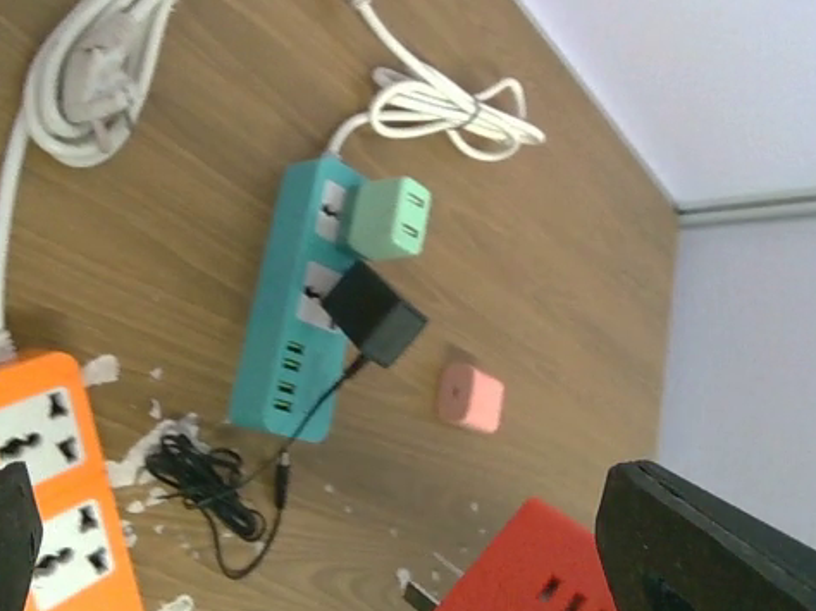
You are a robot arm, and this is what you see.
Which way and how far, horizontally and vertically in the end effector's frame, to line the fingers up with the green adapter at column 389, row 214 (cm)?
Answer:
4.0 cm to the right / 5.9 cm down
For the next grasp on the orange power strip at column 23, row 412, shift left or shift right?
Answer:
Left
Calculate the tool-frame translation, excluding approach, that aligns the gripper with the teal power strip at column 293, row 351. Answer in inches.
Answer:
0.4 in to the left / 4.9 in down
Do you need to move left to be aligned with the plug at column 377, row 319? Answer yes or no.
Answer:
No
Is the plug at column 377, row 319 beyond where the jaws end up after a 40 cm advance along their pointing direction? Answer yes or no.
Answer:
No
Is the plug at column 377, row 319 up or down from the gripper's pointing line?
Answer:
Down
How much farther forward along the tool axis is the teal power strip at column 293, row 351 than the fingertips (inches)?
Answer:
9.3 in
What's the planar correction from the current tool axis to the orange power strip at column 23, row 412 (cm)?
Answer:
11.4 cm to the left / 9.3 cm down
